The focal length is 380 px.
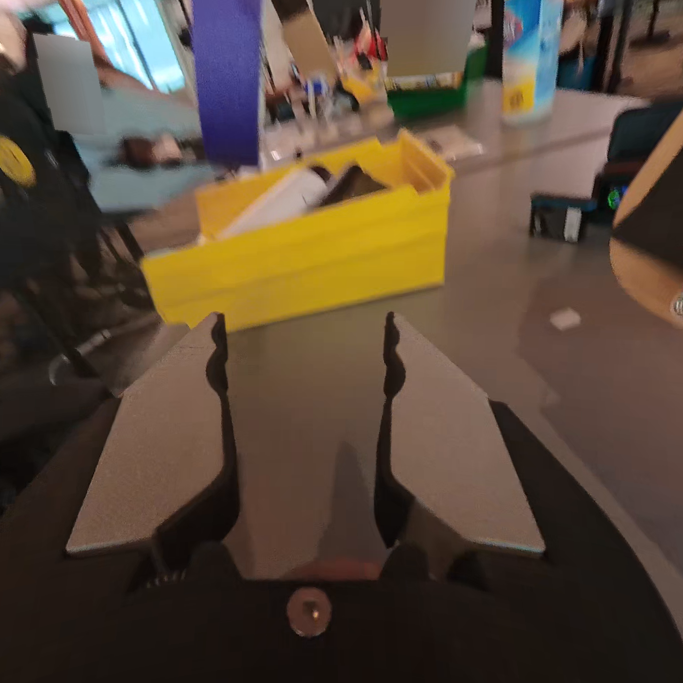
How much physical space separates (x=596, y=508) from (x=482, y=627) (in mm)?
35

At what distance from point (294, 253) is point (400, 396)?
0.884ft

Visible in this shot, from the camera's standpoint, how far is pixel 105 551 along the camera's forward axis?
2.21 inches

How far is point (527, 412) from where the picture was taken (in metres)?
0.249

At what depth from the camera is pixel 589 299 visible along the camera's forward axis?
1.057ft

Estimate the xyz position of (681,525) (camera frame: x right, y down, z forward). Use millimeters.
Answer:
(151, 83, 186)

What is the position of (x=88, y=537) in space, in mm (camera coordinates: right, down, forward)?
(-42, 32, 57)

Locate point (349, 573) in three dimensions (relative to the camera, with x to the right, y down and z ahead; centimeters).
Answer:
(0.2, 11.8, 19.1)

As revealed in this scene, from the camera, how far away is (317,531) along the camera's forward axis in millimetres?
211

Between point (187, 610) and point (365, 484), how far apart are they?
19.2cm

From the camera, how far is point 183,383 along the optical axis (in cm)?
9.2

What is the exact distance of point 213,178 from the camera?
222mm

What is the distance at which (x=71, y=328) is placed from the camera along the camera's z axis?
1973mm

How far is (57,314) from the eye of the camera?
189.3cm

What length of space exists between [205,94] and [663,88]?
4.544m

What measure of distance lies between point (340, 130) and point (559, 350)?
110.4cm

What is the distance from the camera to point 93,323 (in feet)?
6.994

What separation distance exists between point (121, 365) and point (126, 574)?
2.007m
